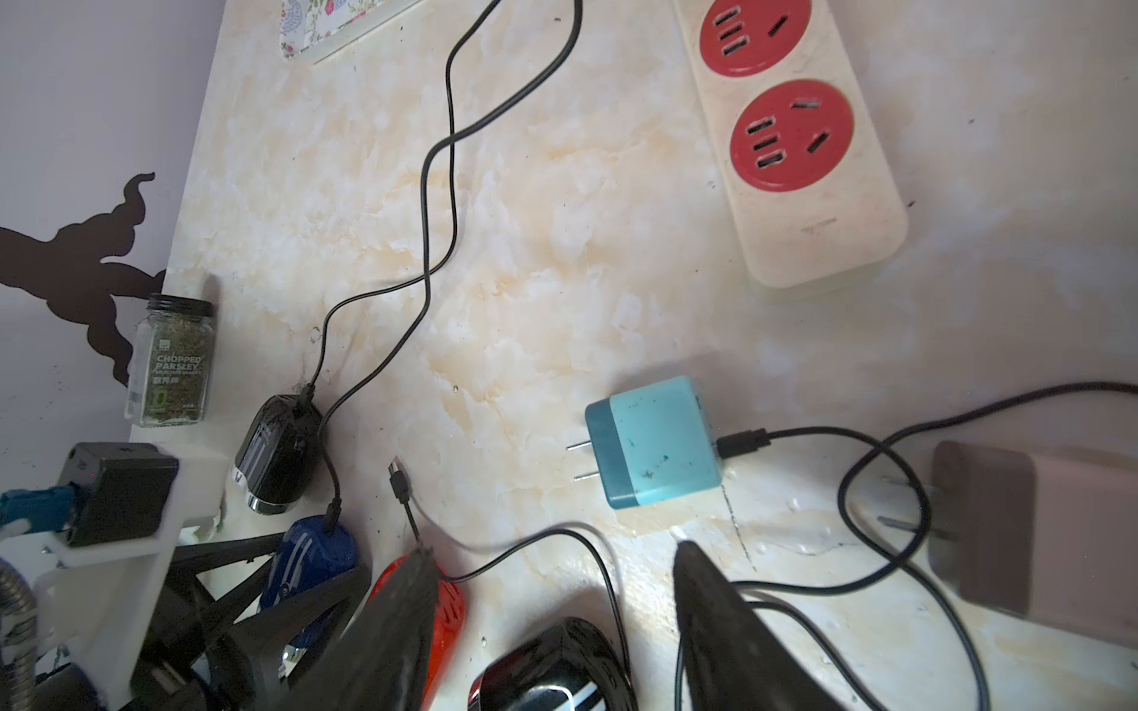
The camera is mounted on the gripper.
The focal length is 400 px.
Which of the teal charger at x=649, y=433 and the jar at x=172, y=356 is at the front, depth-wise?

the teal charger

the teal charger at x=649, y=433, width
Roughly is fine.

5 centimetres

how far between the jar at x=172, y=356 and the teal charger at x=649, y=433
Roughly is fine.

42 centimetres

